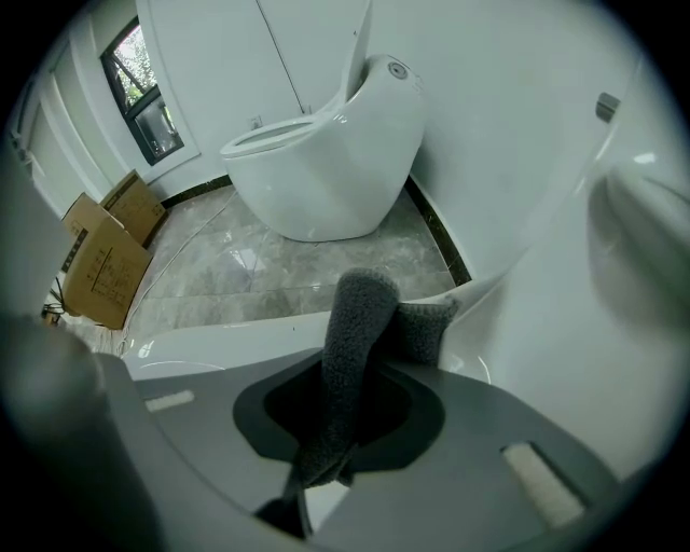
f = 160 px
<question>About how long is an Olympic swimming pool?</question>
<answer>50 metres</answer>
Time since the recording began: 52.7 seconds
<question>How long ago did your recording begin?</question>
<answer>52.7 seconds</answer>
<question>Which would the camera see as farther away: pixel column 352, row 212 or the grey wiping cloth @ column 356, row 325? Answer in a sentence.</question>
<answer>Of pixel column 352, row 212 and the grey wiping cloth @ column 356, row 325, the one farther from the camera is pixel column 352, row 212.</answer>
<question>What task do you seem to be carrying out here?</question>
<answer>Wiping a bathroom fixture with a cloth</answer>
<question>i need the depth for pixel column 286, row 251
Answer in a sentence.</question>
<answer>The distance from the camera to pixel column 286, row 251 is 27.3 inches.</answer>
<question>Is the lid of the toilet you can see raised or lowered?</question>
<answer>Raised</answer>
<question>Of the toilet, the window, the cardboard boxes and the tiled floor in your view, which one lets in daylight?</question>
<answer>Window</answer>
